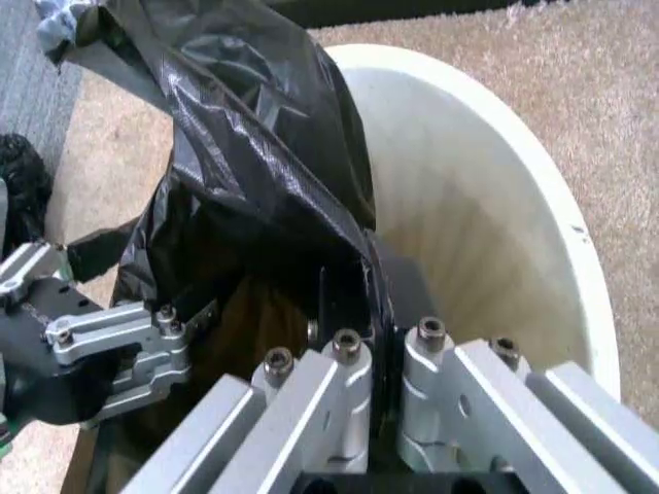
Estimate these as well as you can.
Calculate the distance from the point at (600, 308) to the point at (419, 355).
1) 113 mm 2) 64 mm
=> 1) 113 mm
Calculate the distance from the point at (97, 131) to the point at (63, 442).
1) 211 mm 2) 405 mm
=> 2) 405 mm
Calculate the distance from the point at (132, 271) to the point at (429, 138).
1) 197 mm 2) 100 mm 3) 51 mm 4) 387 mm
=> 1) 197 mm
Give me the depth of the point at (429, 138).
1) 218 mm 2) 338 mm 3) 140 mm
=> 1) 218 mm
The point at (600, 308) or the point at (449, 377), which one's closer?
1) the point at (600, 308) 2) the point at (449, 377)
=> 2) the point at (449, 377)
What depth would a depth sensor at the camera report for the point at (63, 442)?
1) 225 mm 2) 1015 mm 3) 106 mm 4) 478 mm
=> 4) 478 mm
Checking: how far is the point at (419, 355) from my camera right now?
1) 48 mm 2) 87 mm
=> 2) 87 mm
